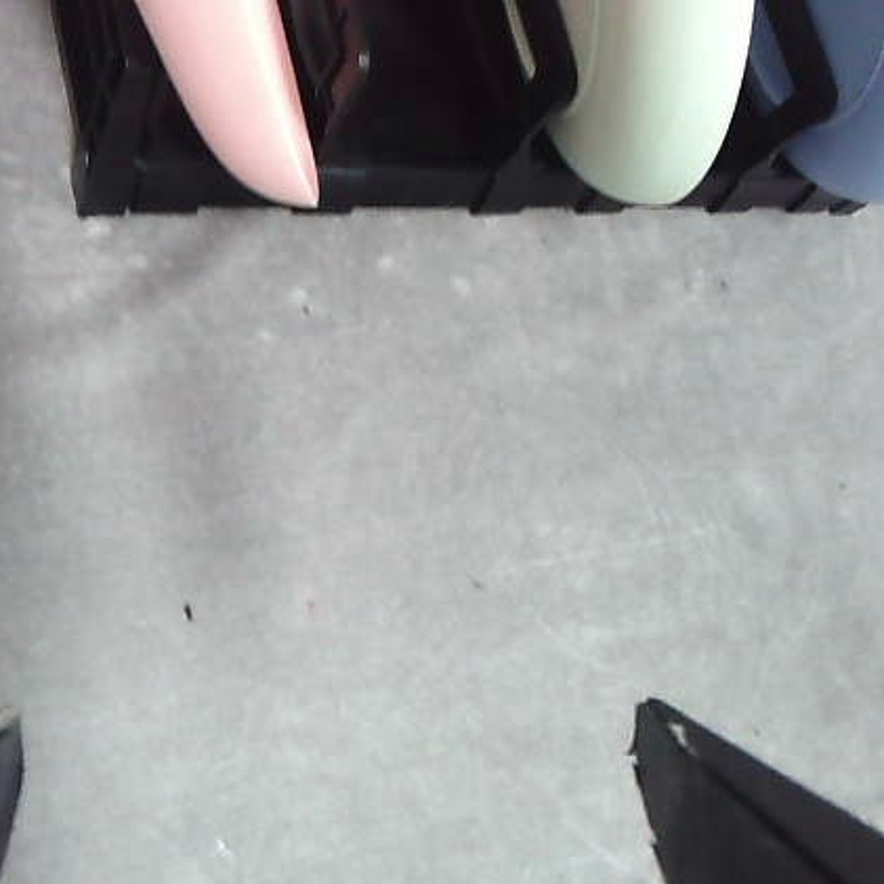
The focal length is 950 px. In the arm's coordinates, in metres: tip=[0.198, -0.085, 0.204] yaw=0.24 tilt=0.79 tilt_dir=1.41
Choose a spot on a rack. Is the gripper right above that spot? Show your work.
Rack: at (116, 181)
Spot straight below the gripper: (108, 810)
Offset right in the image ~ -0.017 m
Offset up in the image ~ 0.198 m
Image right, in the arm's axes = (cos(yaw), sin(yaw)) = (cos(0.24), sin(0.24)) = (0.971, 0.238)
Image up, in the arm's axes = (-sin(yaw), cos(yaw)) = (-0.238, 0.971)
Move = offset right * image right + offset up * image up = -0.017 * (0.971, 0.238) + 0.198 * (-0.238, 0.971) = (-0.064, 0.188) m
Target = tip + move = (0.198, -0.085) + (-0.064, 0.188) = (0.134, 0.103) m
Distance to move = sqrt((-0.064)**2 + 0.188**2) = 0.199 m
Lined up (within 0.02 m)? 0.199 >= 0.02, so no
